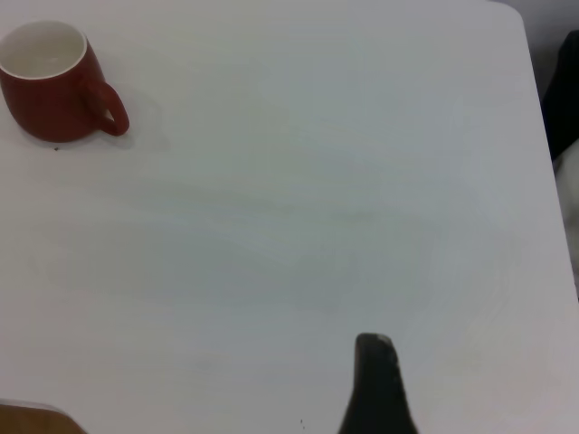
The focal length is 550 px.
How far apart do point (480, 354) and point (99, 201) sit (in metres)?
0.373

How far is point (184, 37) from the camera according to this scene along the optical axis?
64.1 centimetres

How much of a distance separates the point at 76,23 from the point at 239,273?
36.8cm

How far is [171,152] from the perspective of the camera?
1.835 ft

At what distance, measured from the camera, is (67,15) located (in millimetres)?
645

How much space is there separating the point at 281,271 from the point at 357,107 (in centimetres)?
21.8

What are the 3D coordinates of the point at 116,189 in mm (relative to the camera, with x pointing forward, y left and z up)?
(534, 162, 31)

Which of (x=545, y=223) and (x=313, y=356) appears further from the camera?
(x=545, y=223)

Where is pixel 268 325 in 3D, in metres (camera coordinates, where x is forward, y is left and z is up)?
(0.476, 0.014, -0.090)

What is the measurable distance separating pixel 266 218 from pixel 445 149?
8.23 inches

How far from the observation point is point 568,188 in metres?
0.601

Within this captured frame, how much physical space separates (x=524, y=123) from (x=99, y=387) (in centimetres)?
50.4

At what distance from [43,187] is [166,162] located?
0.117 meters

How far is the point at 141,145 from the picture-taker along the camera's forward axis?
1.842 ft

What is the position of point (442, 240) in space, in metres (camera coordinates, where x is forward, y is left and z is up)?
(0.530, -0.152, -0.018)

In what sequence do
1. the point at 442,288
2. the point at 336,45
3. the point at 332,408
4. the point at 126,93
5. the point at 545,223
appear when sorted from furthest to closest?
the point at 336,45 → the point at 126,93 → the point at 545,223 → the point at 442,288 → the point at 332,408

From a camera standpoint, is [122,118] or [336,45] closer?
[122,118]

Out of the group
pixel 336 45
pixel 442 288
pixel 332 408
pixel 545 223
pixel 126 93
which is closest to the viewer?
pixel 332 408

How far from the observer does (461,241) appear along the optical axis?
0.530 m

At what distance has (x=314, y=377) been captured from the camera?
17.99 inches

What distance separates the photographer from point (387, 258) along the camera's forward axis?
1.693 feet

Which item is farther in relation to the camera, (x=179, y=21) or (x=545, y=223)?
(x=179, y=21)

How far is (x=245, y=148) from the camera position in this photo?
56.8cm
